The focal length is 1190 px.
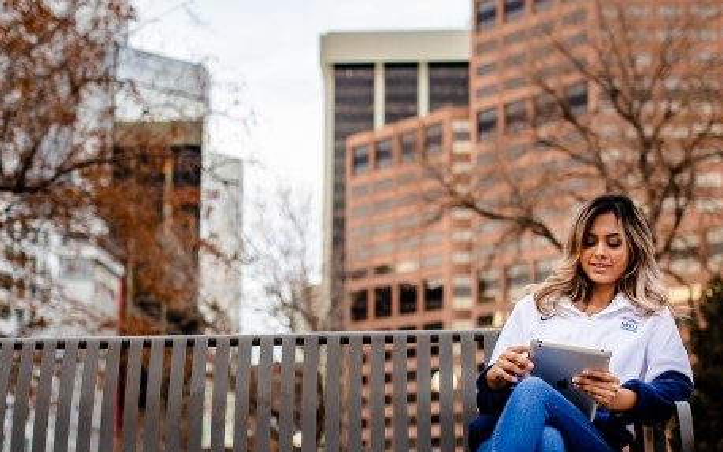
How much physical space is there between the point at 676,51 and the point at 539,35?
4.93m

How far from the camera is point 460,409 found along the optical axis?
191 inches

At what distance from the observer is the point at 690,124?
2546cm

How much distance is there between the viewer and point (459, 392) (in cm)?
486

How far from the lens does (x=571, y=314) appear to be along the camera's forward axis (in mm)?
4328

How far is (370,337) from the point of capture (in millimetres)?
4857

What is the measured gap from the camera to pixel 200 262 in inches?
1063

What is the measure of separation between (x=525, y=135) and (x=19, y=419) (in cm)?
2347

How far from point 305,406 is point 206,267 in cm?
2283

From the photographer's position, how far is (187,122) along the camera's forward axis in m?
18.8

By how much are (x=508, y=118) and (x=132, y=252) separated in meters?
17.1

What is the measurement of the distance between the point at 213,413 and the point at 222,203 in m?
17.0

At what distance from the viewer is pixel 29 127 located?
17.2m

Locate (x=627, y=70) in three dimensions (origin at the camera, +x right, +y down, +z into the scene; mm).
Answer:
(5578, -3266, 25424)

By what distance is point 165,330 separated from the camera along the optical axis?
78.4 feet

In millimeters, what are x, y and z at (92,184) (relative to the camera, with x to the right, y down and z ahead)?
(-4250, -650, 18723)

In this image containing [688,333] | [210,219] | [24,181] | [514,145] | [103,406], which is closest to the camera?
[103,406]

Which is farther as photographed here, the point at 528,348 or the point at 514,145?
the point at 514,145

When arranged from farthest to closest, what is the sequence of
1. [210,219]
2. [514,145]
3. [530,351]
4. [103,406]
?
[514,145] > [210,219] > [103,406] > [530,351]

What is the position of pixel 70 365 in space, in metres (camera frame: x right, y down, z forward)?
(-1.21, 0.58, 4.90)

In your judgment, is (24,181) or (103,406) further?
(24,181)

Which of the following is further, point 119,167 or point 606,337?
point 119,167

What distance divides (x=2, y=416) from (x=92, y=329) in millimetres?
20758
